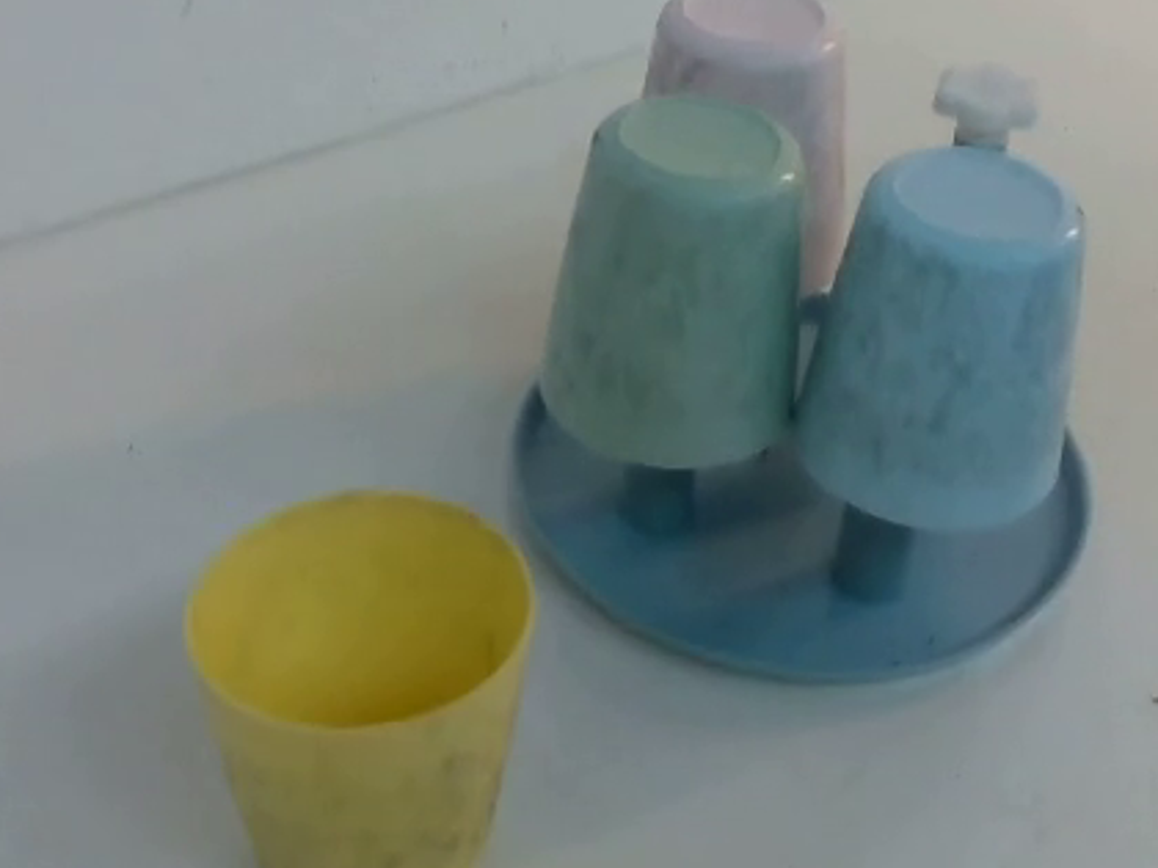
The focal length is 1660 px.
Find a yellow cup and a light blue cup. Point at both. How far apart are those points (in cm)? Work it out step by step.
Yellow cup: at (362, 624), depth ≈ 41.9 cm
Light blue cup: at (938, 378), depth ≈ 42.9 cm
Offset across the image ≈ 15.9 cm
Depth offset = 42.9 - 41.9 = 1.0 cm
Straight-line distance = sqrt(offset across the image^2 + depth offset^2) = sqrt(15.9^2 + 1.0^2) = 15.9 cm
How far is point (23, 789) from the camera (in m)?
0.430
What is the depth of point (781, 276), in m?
0.450
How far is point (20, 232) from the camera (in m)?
0.629
